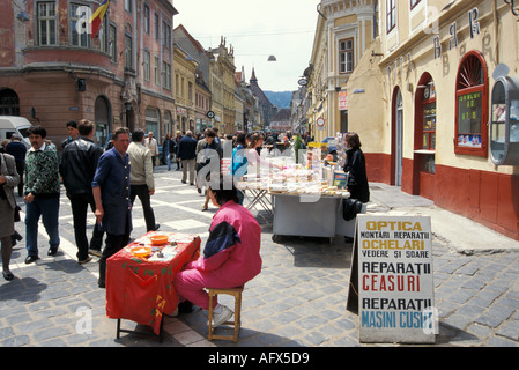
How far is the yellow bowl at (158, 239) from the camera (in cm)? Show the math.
Edges: (149, 239), (168, 237)
True size ≈ 18.0 cm
Apparent size = √((168 − 149)² + (239 − 237)²) = 19 px
Focal length ≈ 420 px
Distance = focal length × true size ÷ apparent size = 420 × 18.0 ÷ 19 = 397.9 cm
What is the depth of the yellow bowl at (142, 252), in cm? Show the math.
Edges: (130, 251), (151, 253)
True size ≈ 18.5 cm
Apparent size = √((151 − 130)² + (253 − 251)²) = 21 px
Distance = focal length × true size ÷ apparent size = 420 × 18.5 ÷ 21 = 370.0 cm
